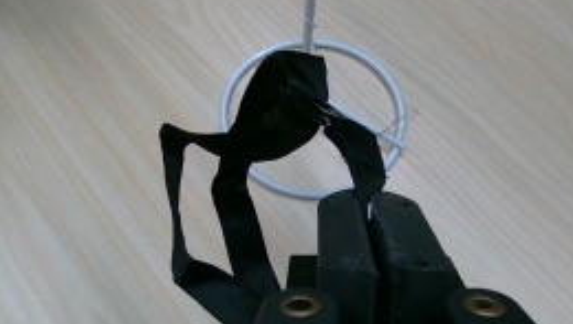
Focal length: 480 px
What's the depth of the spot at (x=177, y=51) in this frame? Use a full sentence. The estimated depth of the spot at (x=177, y=51) from the camera is 38.9 cm.
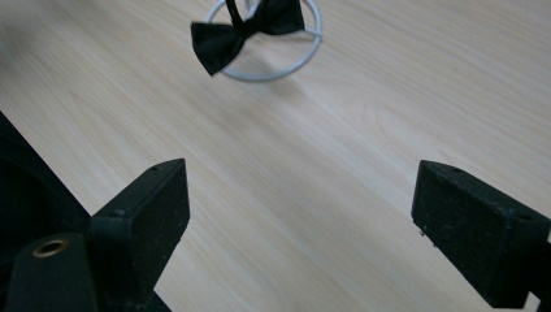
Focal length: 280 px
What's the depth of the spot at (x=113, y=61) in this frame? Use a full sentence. The estimated depth of the spot at (x=113, y=61) from the camera is 32.9 cm.
